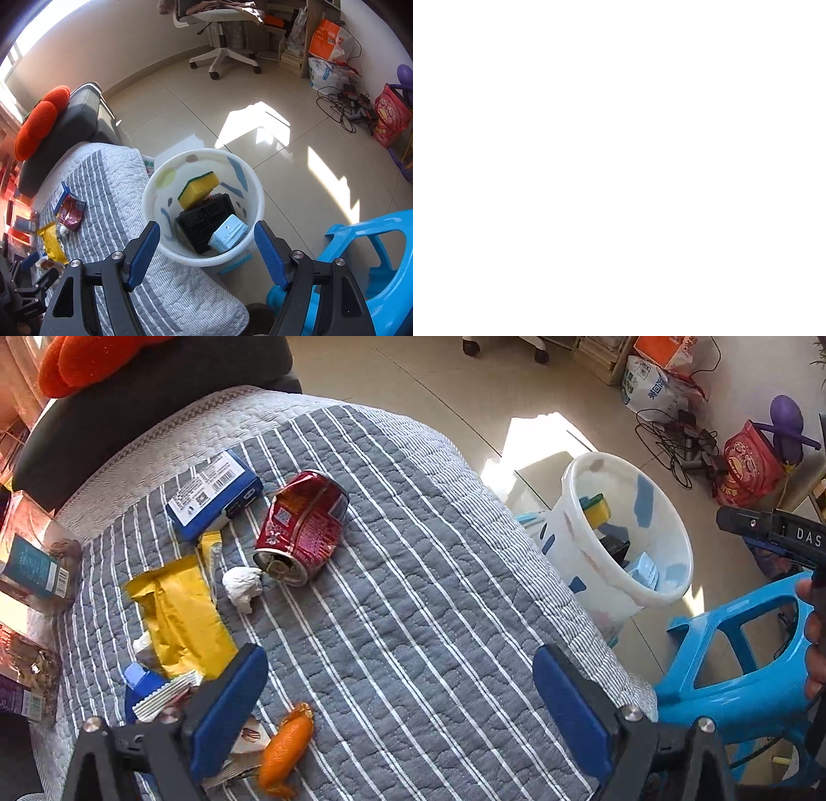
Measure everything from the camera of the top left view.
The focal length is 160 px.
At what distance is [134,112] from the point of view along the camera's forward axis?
908mm

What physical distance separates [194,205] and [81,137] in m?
0.518

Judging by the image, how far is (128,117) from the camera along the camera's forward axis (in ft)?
2.974

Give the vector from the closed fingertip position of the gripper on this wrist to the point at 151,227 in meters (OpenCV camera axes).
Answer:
(-0.039, -0.005, -0.029)

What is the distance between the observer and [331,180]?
50.3 centimetres

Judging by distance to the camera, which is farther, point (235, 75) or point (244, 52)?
point (244, 52)

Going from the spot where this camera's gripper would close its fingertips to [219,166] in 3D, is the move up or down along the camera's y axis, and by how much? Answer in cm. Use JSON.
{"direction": "up", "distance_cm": 6.4}

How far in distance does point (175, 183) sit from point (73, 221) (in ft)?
0.908

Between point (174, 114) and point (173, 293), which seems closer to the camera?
point (173, 293)

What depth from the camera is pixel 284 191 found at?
1.718 ft

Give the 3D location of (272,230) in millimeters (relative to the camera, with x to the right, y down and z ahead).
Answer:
(215, 158, 474)

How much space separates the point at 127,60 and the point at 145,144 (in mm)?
1024

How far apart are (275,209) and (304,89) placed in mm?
847

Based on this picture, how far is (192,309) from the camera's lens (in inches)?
7.56

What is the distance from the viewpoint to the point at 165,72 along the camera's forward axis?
3.724 ft

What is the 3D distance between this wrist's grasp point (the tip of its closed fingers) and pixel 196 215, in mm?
156

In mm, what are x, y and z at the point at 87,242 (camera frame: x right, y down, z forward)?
(-273, 138, 266)

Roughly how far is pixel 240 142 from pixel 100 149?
0.528 meters

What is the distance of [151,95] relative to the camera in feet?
3.187

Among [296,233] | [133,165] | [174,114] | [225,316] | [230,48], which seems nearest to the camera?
[225,316]

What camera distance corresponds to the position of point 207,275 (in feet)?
0.854

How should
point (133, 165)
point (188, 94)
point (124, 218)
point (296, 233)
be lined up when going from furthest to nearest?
point (188, 94)
point (296, 233)
point (133, 165)
point (124, 218)

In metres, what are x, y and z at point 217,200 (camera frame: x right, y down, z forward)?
(0.019, 0.036, 0.293)

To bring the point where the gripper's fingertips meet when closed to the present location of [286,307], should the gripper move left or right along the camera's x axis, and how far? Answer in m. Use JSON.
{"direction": "right", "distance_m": 0.029}

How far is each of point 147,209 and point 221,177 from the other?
0.156m

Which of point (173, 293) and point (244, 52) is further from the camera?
point (244, 52)

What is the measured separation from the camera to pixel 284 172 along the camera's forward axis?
0.557m
